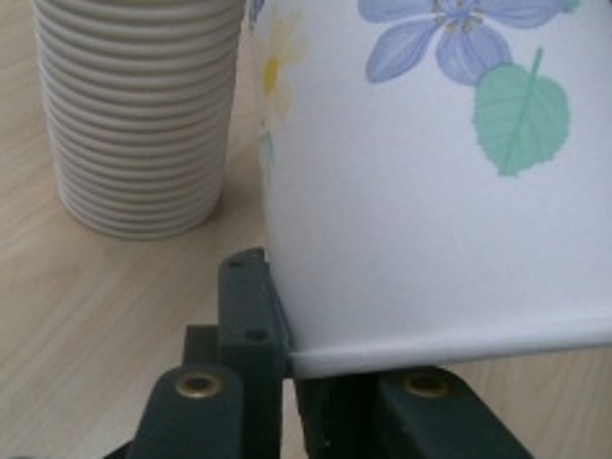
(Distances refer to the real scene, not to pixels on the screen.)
* **est. distance point (x=379, y=237) to point (x=76, y=71):** 5.4 inches
* **est. distance point (x=421, y=195) to point (x=86, y=408):** 5.5 inches
* **est. distance point (x=504, y=400) to point (x=509, y=112):** 6.1 inches
* **point (x=379, y=237) range from camera:** 3.3 inches
* **depth at point (x=86, y=408):** 6.7 inches
* **point (x=76, y=71) range from camera:** 7.0 inches
